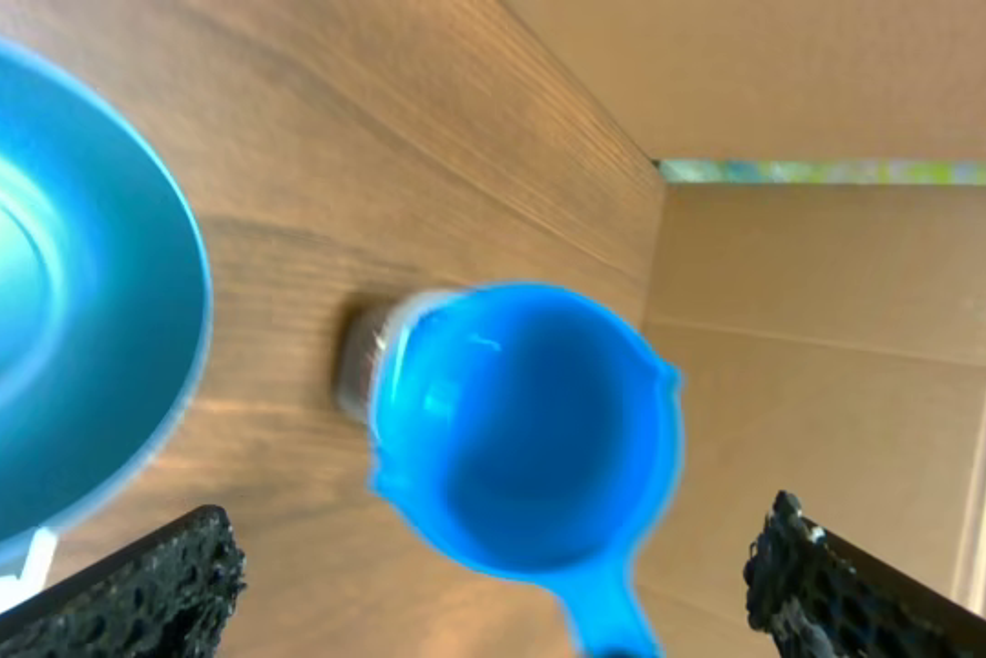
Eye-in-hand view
**Question:** Is the blue bowl @ (x=64, y=271) sitting left or right of the fingertips?
A. left
B. right
**Answer:** A. left

**Question:** How far to go forward till I'm level with the blue bowl @ (x=64, y=271)?
A. 6.9in
B. 25.2in
C. 13.1in
**Answer:** A. 6.9in

